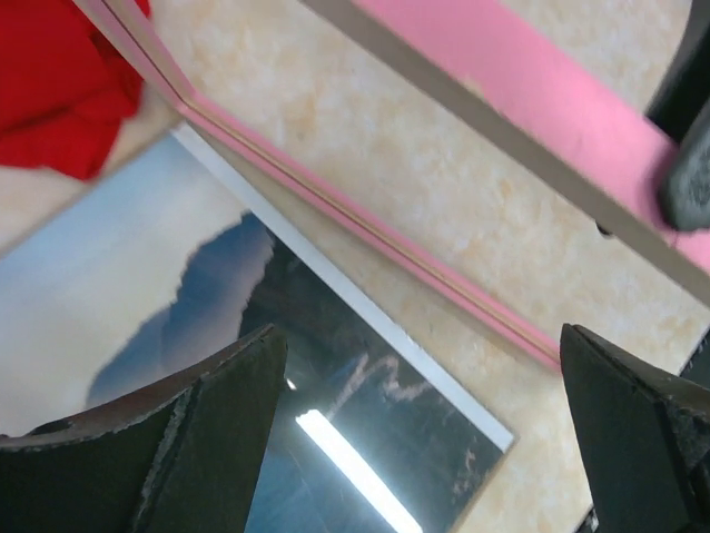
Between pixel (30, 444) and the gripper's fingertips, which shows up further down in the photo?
pixel (30, 444)
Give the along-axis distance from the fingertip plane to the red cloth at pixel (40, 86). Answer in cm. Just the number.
20.4
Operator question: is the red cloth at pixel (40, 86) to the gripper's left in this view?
yes
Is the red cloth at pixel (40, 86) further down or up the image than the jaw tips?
up
